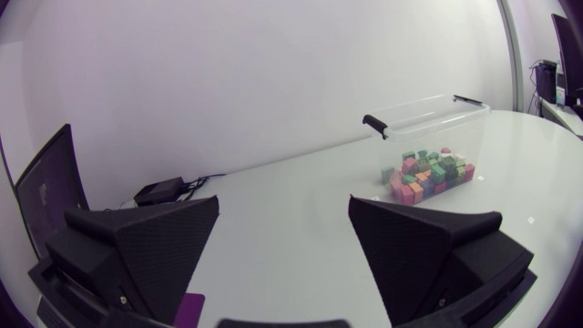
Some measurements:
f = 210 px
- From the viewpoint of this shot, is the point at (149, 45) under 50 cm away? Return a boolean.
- False
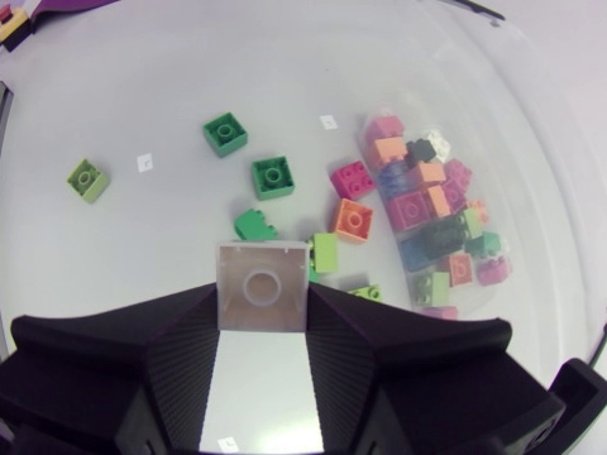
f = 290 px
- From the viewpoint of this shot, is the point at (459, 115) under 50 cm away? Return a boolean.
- True
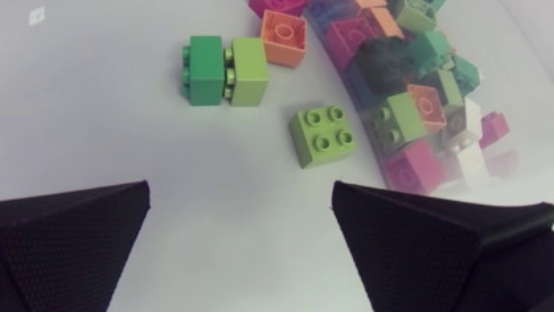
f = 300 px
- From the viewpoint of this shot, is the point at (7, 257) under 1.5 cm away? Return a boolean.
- False
